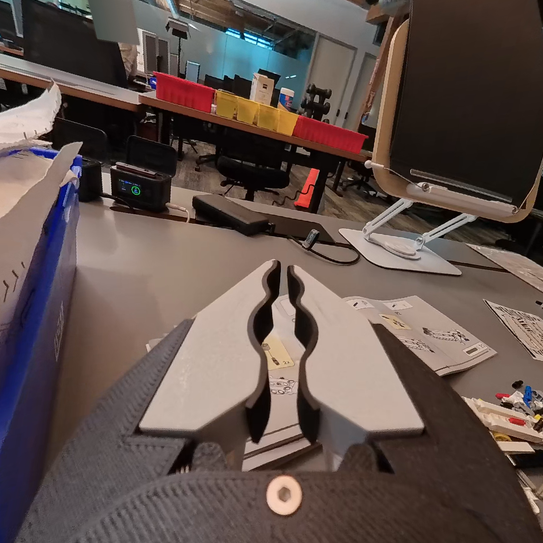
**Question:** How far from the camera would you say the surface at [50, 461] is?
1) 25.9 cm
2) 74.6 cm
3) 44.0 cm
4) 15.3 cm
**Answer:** 4)

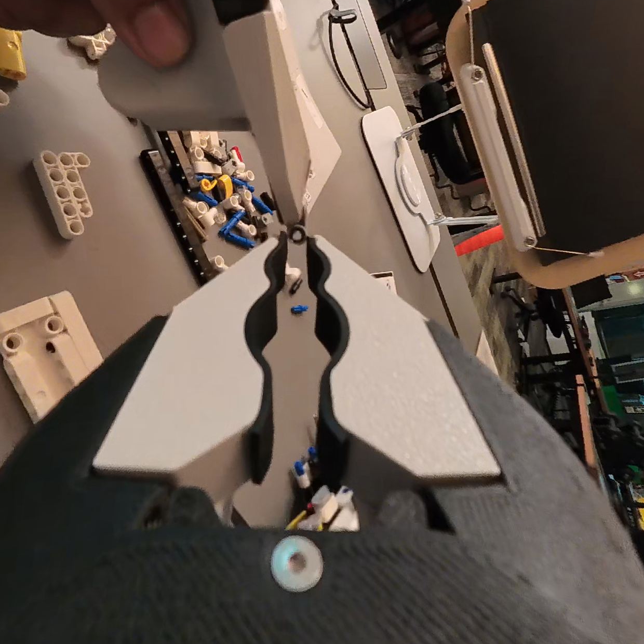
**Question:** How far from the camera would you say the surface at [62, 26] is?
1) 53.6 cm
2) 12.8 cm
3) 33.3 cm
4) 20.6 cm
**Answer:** 2)

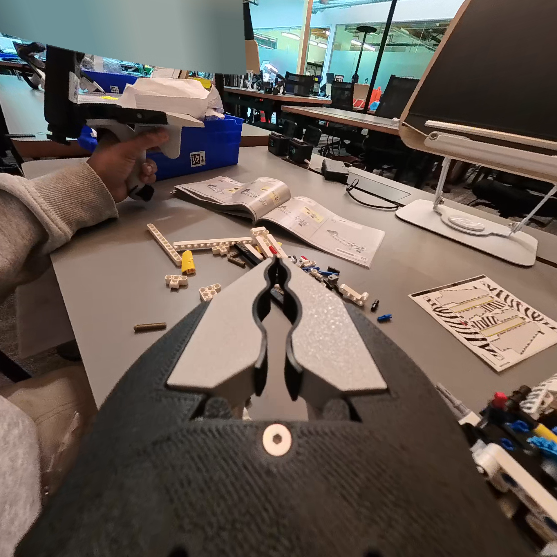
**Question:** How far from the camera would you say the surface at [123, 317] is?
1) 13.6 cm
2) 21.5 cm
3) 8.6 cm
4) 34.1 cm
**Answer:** 2)

